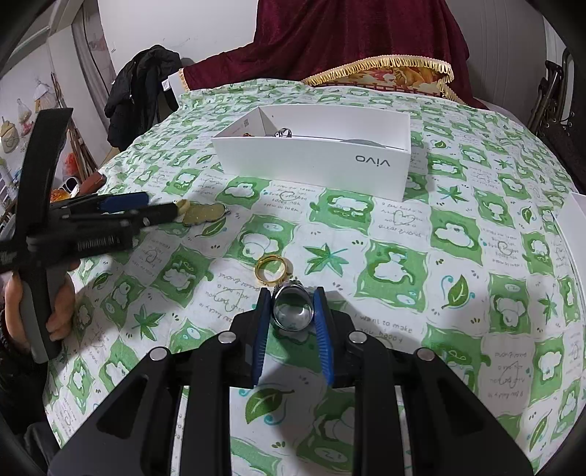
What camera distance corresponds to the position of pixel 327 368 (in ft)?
0.214

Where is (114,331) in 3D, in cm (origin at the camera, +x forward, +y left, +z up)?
(12.1, 13.3, -6.9)

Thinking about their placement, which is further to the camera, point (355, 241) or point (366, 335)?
point (355, 241)

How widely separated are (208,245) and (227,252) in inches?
0.78

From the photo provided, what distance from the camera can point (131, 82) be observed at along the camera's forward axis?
2.031 ft

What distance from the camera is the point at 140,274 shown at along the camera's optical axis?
155mm

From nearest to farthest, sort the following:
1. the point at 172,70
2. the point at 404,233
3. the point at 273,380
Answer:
the point at 273,380, the point at 404,233, the point at 172,70

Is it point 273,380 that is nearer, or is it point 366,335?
point 366,335

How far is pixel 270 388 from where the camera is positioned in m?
0.094

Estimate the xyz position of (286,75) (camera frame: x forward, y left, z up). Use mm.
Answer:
(427, 12, 386)

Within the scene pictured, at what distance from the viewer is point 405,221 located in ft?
0.491

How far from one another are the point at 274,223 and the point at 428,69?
469 millimetres

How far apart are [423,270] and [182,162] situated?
0.972 feet

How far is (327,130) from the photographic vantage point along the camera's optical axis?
0.236 meters

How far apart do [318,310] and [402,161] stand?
116 mm

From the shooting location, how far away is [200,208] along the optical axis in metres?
0.196

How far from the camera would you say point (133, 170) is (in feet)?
1.000
